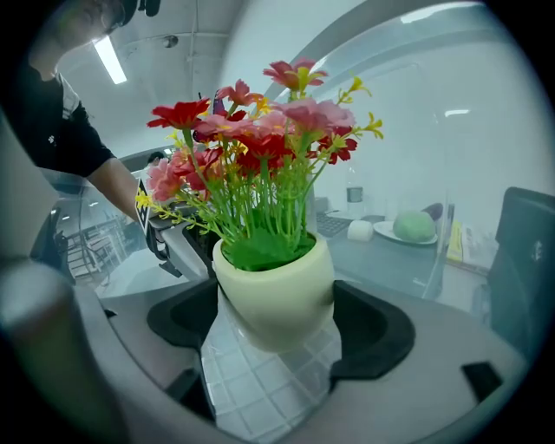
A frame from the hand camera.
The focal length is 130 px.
Compute the depth difference, point (390, 280) minus point (269, 318). Round it. Tell me briefly. By about 10 centimeters.
How much distance separates the camera from point (283, 326)? Round it. Tell me briefly. Depth: 7 centimeters.
Of point (348, 179) and point (340, 323), which one is farther from the camera? Tell me briefly. Point (348, 179) is farther.
